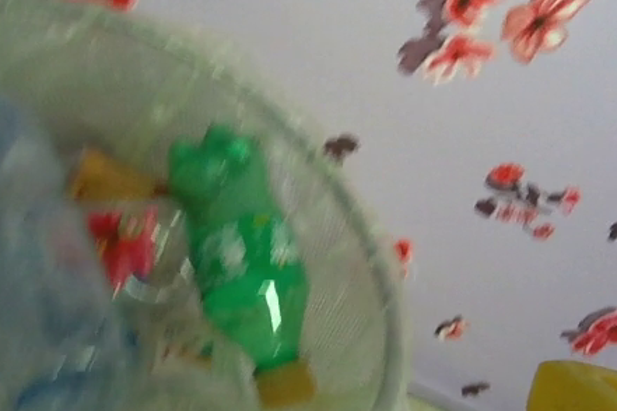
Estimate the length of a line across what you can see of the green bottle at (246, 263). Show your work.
Physical span ≈ 16.4 cm
Endpoints: (208, 127), (287, 406)
Span in the image = sqrt((287 - 208)^2 + (406 - 127)^2) = 290 px
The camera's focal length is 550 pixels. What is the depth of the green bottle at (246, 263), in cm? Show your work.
Depth = focal length * physical span / span in the image = 550 * 16.4 / 290 = 31.1 cm
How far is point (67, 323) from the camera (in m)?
0.185
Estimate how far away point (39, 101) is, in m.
0.316
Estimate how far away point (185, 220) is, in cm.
30.8
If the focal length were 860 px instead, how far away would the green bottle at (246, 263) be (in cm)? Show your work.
Depth = focal length * physical span / span in the image = 860 * 16.4 / 290 = 48.6 cm
